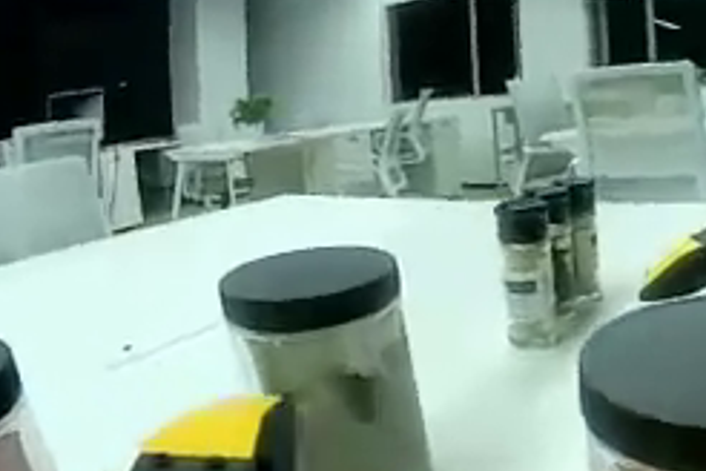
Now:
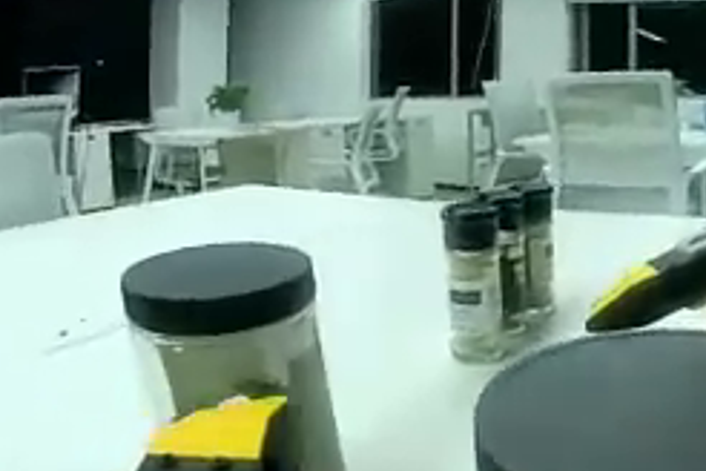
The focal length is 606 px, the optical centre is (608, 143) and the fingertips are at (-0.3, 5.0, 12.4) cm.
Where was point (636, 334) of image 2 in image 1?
[687, 300]
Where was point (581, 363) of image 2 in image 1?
[656, 319]
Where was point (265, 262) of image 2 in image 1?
[354, 263]
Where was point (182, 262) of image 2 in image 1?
[277, 267]
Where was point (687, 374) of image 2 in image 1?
out of view
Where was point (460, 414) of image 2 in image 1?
[523, 396]
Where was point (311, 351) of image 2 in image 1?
[399, 342]
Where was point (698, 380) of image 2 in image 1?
out of view
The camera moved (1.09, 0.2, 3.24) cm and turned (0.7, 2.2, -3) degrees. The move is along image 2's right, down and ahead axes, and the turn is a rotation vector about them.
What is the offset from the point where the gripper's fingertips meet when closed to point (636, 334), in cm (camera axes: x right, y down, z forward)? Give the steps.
Match in image 1: (687, 300)
Lens distortion: too large to triangulate
Depth ≈ 15.8 cm
Right of the camera ≈ 0.8 cm
Down from the camera ≈ 5.2 cm
Offset = (right, down, depth) - fingertips = (0.8, 5.2, 15.8) - (-0.3, 5.0, 12.4) = (1.1, 0.2, 3.4) cm
Between the fingers? no
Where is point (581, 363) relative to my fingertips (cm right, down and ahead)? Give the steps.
Match in image 1: (656, 319)
Lens distortion: too large to triangulate
Depth ≈ 13.9 cm
Right of the camera ≈ -0.6 cm
Down from the camera ≈ 5.3 cm
Offset = (right, down, depth) - fingertips = (-0.6, 5.3, 13.9) - (-0.3, 5.0, 12.4) = (-0.3, 0.3, 1.5) cm
Between the fingers? maybe
